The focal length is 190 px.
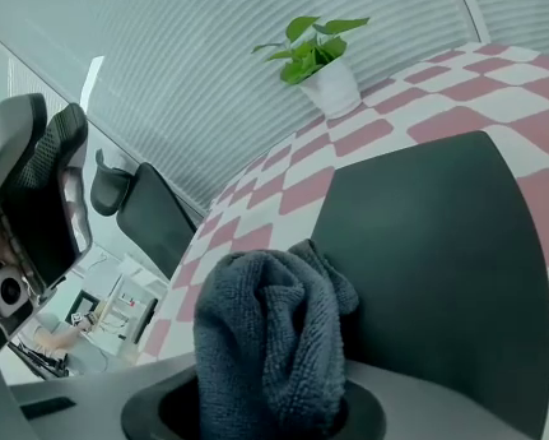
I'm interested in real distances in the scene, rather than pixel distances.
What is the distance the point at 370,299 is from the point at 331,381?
56 millimetres

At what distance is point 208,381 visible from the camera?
53 mm

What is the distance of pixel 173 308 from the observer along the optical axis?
278 mm

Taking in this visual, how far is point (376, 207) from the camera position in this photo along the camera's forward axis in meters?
0.142

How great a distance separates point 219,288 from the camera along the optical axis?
0.234 feet

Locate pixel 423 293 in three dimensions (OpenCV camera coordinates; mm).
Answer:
(77, 35, 81)

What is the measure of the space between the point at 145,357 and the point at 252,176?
1.459 feet

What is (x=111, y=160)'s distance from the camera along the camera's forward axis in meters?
0.619

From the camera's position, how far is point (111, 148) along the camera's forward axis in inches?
23.16

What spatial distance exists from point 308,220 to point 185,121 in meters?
0.567

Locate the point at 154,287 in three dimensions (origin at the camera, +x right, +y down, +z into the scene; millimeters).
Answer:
(-811, 442, 1097)

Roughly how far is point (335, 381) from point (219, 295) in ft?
0.185

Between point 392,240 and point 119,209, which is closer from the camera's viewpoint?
point 392,240

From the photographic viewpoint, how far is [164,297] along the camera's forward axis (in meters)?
0.337

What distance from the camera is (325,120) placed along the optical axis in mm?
413

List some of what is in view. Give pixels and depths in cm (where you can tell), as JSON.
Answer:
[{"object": "notebook", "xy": [443, 267]}, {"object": "dark grey cloth", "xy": [271, 343], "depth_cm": 6.1}]

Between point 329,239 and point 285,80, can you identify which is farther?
point 285,80
